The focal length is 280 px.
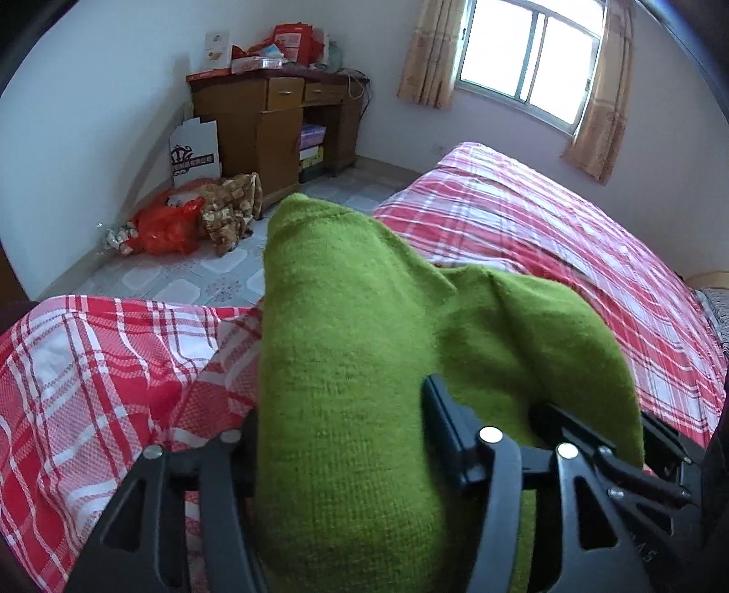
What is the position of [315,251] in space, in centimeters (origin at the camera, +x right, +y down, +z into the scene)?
(-1.9, -2.7, 12.7)

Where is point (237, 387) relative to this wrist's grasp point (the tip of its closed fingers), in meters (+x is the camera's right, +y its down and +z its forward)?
(-0.061, 0.005, 0.001)

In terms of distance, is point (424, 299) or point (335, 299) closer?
point (335, 299)

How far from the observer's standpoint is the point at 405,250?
16.6 cm

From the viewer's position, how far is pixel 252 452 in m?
0.074

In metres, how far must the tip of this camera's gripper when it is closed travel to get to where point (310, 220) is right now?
0.090

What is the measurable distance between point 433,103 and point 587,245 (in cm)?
166.1

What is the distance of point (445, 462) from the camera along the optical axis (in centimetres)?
7.4

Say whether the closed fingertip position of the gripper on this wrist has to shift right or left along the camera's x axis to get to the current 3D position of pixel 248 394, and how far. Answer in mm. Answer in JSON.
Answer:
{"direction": "left", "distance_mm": 54}

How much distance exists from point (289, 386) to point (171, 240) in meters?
1.264

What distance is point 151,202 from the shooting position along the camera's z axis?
108.4cm

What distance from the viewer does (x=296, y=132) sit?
4.058 feet

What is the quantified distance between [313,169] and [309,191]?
8.72 inches

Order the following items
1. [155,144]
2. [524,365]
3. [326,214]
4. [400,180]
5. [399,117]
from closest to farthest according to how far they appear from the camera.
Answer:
[524,365] → [326,214] → [155,144] → [399,117] → [400,180]

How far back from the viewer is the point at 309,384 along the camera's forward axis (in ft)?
0.259

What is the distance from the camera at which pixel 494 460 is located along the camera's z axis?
0.062m

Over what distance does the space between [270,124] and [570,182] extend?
199.9cm

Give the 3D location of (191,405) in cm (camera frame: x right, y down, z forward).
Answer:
(-8.9, 5.2, 12.6)

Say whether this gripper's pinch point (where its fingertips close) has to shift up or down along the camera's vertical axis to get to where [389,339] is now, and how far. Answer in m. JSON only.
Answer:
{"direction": "up", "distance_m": 0.024}

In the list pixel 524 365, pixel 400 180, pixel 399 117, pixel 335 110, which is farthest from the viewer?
pixel 400 180

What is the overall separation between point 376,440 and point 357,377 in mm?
21

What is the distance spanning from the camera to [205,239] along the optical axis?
3.719ft

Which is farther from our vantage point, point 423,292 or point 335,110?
point 335,110

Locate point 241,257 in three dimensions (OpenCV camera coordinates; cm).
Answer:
(-48.8, -22.4, 110.8)

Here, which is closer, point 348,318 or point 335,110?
point 348,318

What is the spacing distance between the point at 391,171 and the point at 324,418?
2.242 m

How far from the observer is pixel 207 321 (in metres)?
0.272
